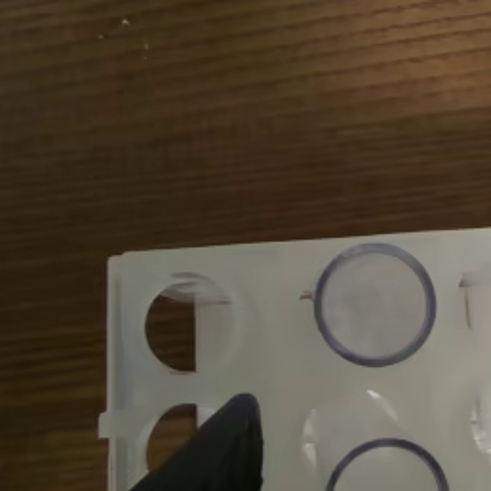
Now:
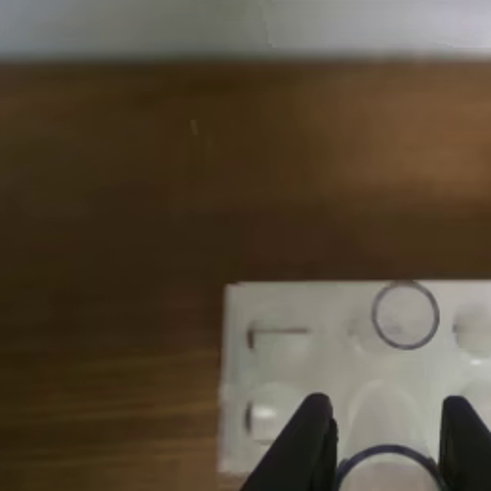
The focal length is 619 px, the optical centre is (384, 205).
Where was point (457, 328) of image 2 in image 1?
[474, 294]
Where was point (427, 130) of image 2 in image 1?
[427, 17]
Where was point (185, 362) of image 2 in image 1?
hidden
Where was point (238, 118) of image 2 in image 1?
[179, 8]
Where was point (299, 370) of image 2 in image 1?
[238, 364]
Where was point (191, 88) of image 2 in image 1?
out of view
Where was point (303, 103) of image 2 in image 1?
out of view
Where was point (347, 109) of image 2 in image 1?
out of view
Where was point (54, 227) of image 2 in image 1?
out of view
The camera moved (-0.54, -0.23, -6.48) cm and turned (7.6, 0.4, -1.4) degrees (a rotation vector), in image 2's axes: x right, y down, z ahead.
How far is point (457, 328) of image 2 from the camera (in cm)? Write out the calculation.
Same point in image 1: (474, 294)
Lens distortion: small
Without the rotation = (474, 294) rotated by (-7.6, -0.4, 1.4) degrees = (469, 382)
Parallax in y = 382 - 328 = 54 px
Pixels from centre = 382 - 205 = 177 px
Depth = (focal length · move down - pixels from centre · move ahead) / parallax = (619 · (-0.23) - 177 · (-6.48)) / 54 = (-142.37 - (-1146.96)) / 54 = 1004.59 / 54 = 18.6 cm
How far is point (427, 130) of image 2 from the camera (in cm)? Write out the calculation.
Same point in image 1: (427, 17)
Lens distortion: small
Without the rotation = (427, 17) rotated by (-7.6, -0.4, 1.4) degrees = (425, 105)
Parallax in y = 105 - 130 = -25 px
Pixels from centre = 105 - 205 = -100 px
Depth = (focal length · move down - pixels from centre · move ahead) / parallax = (619 · (-0.23) - (-100) · (-6.48)) / (-25) = (-142.37 - 648) / (-25) = -790.37 / (-25) = 31.6 cm
